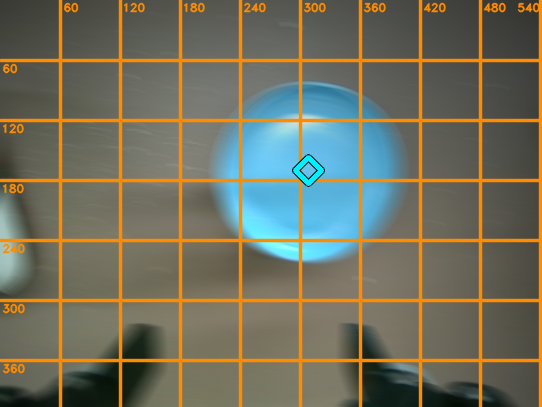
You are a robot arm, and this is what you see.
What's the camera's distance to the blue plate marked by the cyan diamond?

14.9 inches

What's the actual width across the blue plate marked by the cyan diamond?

7.8 inches

